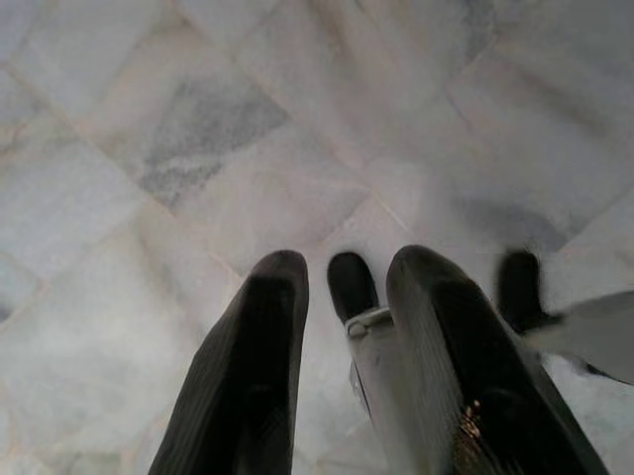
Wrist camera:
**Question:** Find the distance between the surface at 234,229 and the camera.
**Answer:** around 654mm

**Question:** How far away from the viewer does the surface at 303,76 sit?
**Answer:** around 640mm

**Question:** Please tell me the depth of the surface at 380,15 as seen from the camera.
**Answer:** around 635mm

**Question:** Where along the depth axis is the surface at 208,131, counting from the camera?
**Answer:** around 645mm

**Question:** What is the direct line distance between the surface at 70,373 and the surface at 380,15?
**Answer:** around 781mm

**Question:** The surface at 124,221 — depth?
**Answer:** around 655mm

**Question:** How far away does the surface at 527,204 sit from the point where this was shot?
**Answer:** around 651mm

